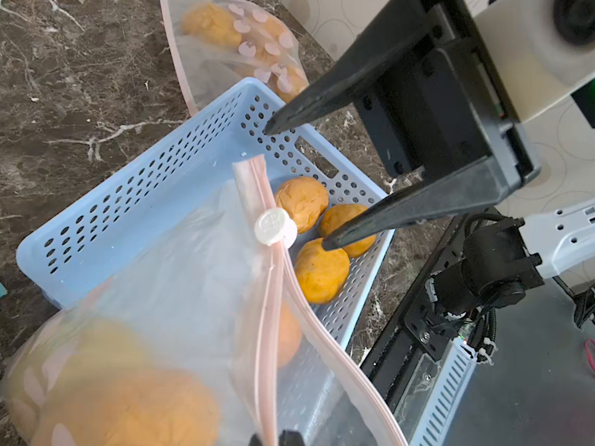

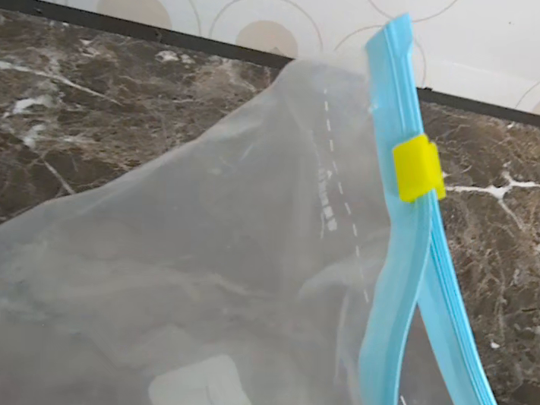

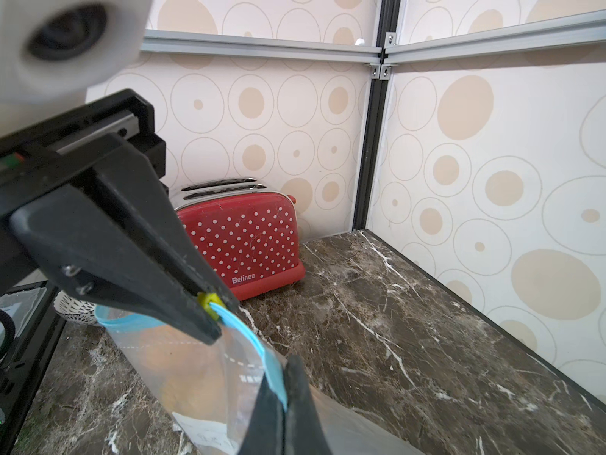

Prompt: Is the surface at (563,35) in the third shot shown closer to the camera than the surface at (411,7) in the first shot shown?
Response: no

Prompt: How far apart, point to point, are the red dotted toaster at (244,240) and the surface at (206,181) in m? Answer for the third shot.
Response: 0.169

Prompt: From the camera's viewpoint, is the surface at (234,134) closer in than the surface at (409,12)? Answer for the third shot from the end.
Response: no

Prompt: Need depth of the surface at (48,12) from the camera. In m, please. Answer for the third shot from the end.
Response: 0.474

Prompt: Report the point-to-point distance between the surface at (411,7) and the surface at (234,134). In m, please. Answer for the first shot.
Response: 0.377

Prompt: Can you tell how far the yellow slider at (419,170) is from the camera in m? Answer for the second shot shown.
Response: 0.121

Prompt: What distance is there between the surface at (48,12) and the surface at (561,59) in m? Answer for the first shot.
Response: 0.573

